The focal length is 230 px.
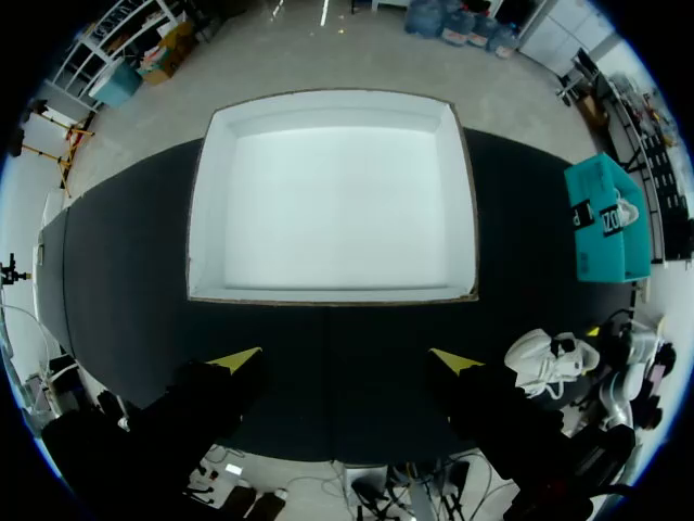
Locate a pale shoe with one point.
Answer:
(548, 356)

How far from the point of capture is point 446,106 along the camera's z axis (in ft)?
0.859

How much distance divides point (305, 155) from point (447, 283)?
31.5 cm

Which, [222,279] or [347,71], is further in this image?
[347,71]

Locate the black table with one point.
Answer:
[131,282]

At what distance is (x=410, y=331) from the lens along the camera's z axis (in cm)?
35.0

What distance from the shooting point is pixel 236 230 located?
0.352m

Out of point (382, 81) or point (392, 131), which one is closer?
point (392, 131)

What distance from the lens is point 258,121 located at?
1.024ft

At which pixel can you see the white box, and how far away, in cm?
(331,195), 35.1 cm

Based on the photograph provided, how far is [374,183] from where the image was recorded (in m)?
0.351

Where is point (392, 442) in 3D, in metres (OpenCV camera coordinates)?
(0.088, 0.349, 0.349)

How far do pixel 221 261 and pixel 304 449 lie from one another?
40.3 centimetres

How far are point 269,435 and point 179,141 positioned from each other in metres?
0.675

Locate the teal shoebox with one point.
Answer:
(607,217)

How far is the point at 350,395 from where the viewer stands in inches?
13.80

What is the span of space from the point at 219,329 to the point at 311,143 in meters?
0.364

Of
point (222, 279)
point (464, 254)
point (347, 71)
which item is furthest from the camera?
point (347, 71)

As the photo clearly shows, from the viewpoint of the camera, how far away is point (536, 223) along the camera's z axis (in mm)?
349

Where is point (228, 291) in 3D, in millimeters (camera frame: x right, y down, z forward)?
(-180, 38, 311)

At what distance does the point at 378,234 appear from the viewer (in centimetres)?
35.1
